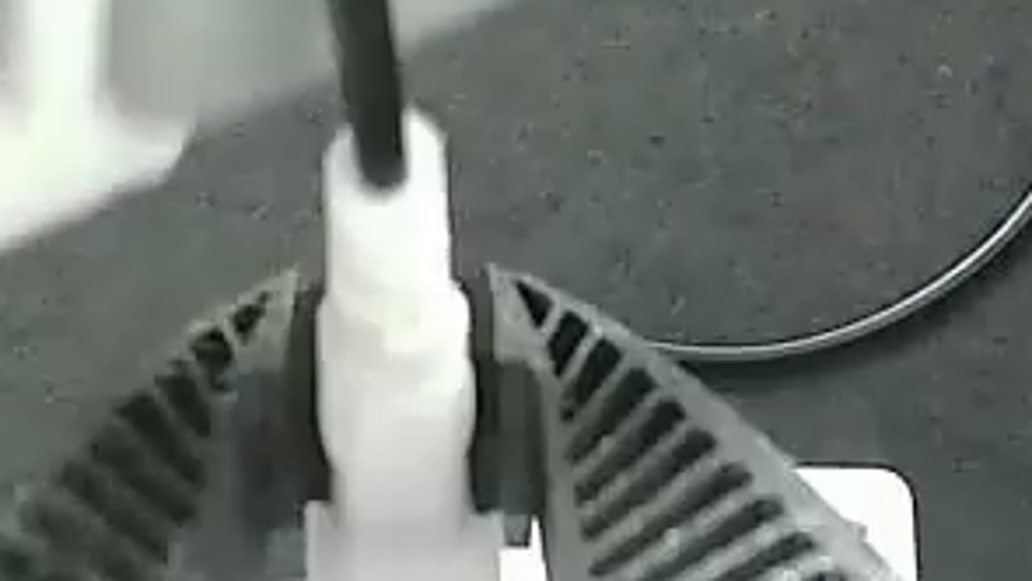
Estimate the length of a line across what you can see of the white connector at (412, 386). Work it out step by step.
Actual size ~ 1.1 cm
Opposite edges: (320, 386), (474, 386)
Size in pixels = 474 - 320 = 154 px
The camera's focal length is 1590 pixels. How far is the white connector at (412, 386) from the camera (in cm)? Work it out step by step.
Distance = focal length * actual size / size in pixels = 1590 * 1.1 / 154 = 11.4 cm
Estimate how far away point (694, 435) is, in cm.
10.8
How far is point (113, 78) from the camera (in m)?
0.09
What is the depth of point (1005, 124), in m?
0.26
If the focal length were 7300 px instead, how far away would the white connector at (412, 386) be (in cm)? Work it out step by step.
Distance = focal length * actual size / size in pixels = 7300 * 1.1 / 154 = 52.1 cm
